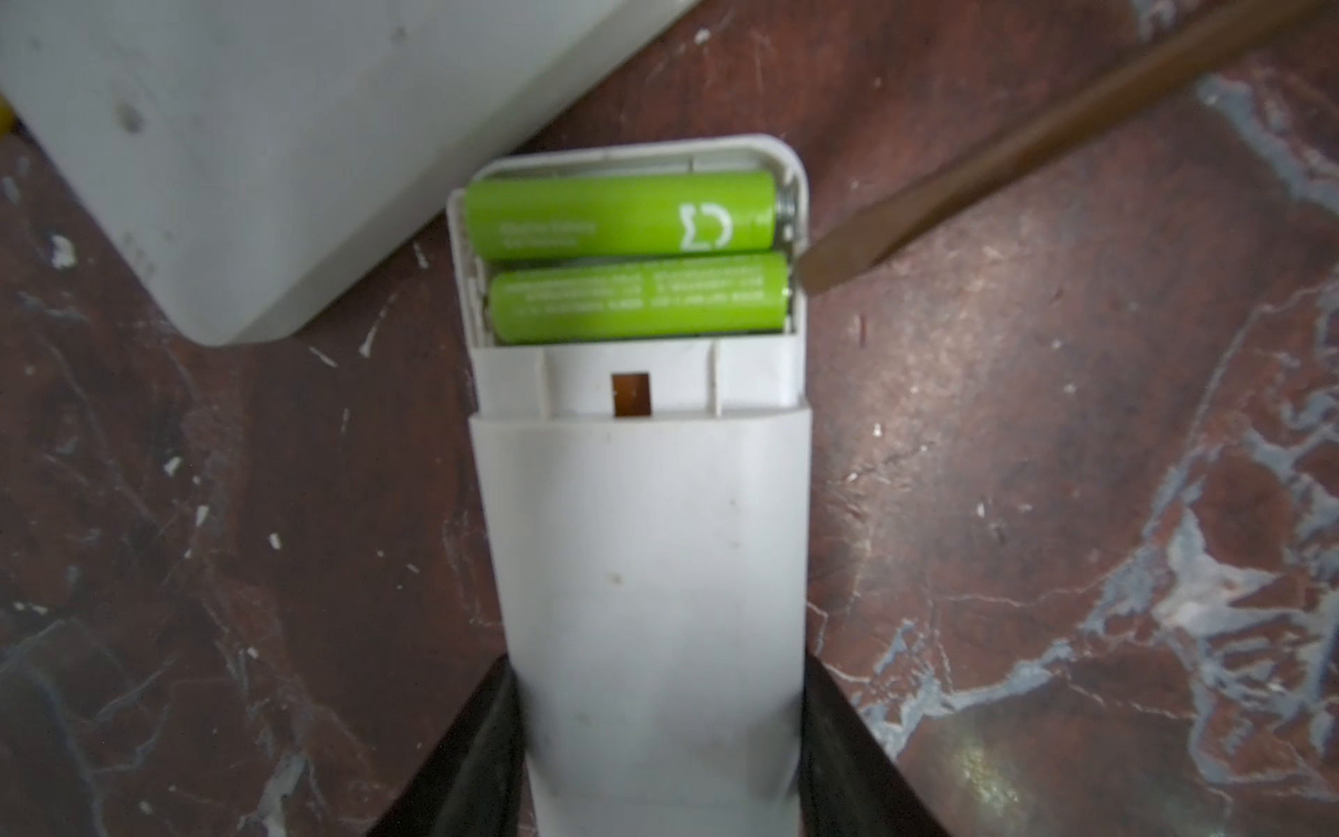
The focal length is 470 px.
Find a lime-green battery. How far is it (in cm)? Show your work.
Pixel: (708, 294)
Endpoints: (489, 310), (789, 290)
Span in pixels = √((789 - 489)² + (310 - 290)²) = 301 px
Actual span ≈ 4.3 cm
Distance = focal length × actual span / span in pixels = 470 × 4.3 / 301 = 6.7 cm
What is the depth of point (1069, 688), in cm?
9.2
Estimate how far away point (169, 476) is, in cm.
10.2
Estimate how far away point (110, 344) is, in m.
0.10
